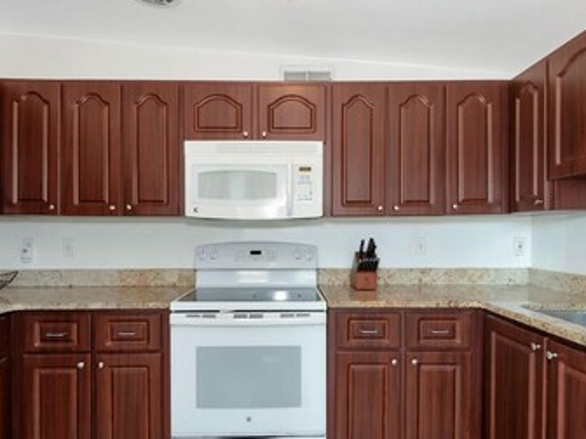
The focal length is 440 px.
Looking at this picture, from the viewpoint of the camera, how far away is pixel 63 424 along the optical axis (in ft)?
7.16

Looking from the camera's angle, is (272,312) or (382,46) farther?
(382,46)

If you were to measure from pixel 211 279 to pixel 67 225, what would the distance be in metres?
0.98

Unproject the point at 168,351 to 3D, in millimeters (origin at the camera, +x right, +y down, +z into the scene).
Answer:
(-623, 659, 2203)

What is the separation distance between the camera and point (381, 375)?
7.34 feet

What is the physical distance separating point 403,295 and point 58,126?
84.1 inches

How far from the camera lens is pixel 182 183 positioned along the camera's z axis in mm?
2504

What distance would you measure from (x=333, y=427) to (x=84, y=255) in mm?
1818

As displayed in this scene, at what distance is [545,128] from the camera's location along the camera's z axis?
7.16 ft

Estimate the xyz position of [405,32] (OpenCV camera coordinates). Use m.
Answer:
(0.61, -1.01, 2.43)

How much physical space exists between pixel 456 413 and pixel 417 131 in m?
1.52

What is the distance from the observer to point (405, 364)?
2.24m

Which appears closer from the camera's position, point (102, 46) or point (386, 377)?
point (386, 377)

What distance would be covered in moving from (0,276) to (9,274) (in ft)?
0.17

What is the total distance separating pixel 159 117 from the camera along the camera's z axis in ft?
8.23

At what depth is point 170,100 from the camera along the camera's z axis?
8.23 ft

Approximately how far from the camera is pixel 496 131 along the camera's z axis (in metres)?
2.54

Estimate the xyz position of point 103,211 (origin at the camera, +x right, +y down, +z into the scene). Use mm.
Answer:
(-1064, -42, 2492)

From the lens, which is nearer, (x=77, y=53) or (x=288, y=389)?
(x=288, y=389)

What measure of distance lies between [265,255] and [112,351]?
1022mm

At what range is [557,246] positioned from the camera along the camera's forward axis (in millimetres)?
2626
